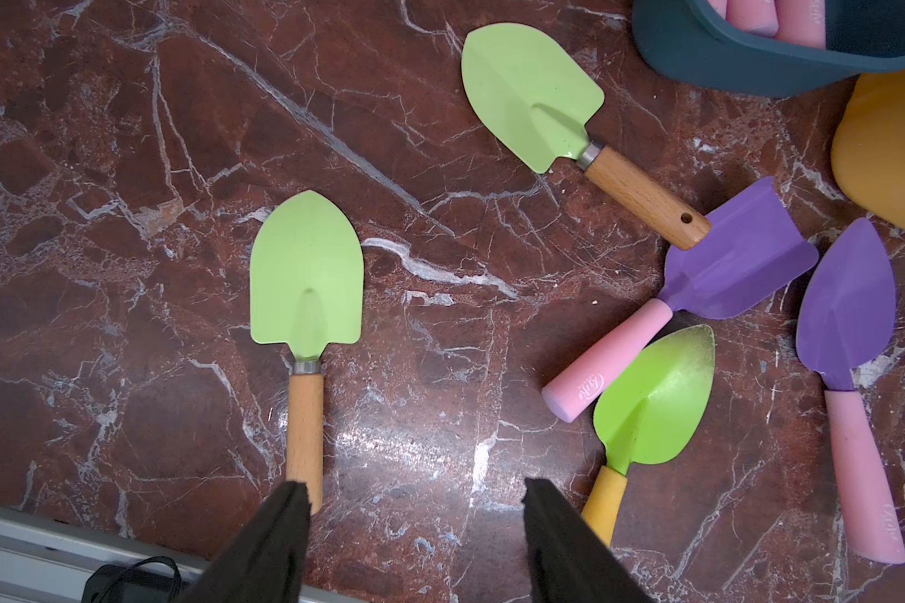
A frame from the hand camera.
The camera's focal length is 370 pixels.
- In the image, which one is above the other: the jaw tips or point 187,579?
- The jaw tips appear above point 187,579 in the image.
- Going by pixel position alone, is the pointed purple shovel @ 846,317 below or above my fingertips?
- In the photo, the pointed purple shovel @ 846,317 is above the fingertips.
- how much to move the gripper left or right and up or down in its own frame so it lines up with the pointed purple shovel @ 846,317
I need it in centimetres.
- Go 31.3 cm right and 4.9 cm down.
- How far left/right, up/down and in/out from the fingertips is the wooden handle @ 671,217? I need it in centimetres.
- 16.0 cm right, 2.2 cm up and 16.2 cm forward.
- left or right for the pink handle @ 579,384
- The answer is right.
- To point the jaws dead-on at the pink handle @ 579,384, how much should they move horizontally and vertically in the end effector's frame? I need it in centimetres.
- Move the gripper 10.6 cm right and 7.0 cm down.
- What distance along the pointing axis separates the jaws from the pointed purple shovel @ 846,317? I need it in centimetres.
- Approximately 16.7 cm.
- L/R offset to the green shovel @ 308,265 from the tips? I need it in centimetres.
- Should be 7.1 cm left.
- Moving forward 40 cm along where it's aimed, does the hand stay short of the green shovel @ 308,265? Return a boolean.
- False
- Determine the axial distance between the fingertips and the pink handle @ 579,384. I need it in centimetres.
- About 12.4 cm, forward only.
